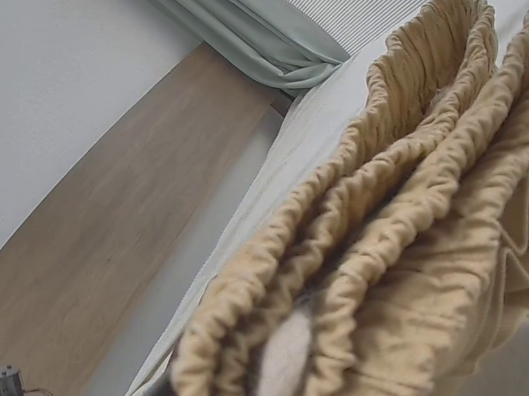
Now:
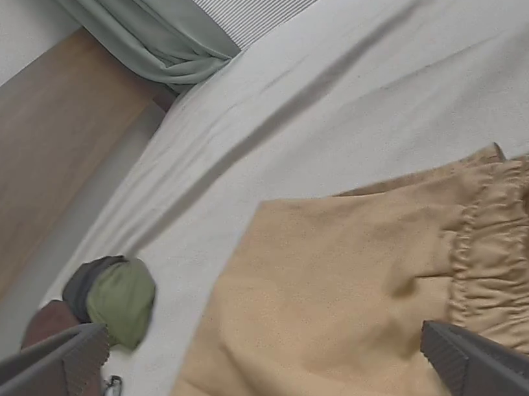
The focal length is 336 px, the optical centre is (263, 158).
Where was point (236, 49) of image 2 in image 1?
[345, 55]
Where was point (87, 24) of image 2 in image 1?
[208, 38]
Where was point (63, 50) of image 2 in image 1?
[191, 63]
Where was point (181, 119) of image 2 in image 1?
[303, 121]
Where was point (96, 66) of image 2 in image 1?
[220, 75]
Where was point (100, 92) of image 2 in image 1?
[226, 99]
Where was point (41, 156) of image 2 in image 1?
[182, 156]
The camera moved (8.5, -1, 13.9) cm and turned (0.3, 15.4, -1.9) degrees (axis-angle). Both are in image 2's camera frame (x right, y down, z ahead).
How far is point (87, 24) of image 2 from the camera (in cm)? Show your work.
Match in image 1: (208, 38)
Lens distortion: too large to triangulate
Estimated depth: about 107.8 cm
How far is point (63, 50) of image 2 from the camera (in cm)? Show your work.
Match in image 1: (191, 63)
Lens distortion: too large to triangulate
Estimated depth: about 104.0 cm
